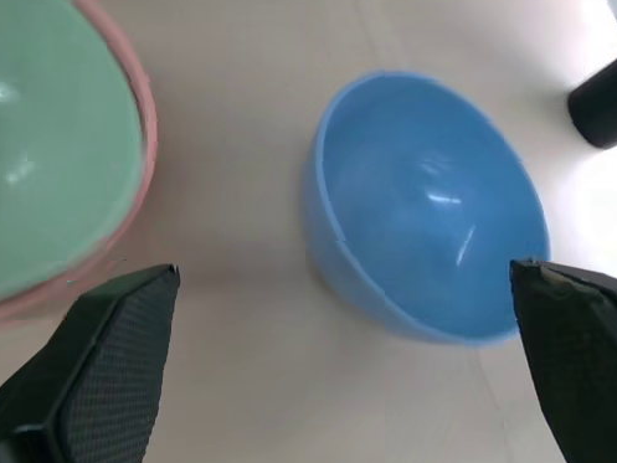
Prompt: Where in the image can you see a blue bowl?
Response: [431, 209]

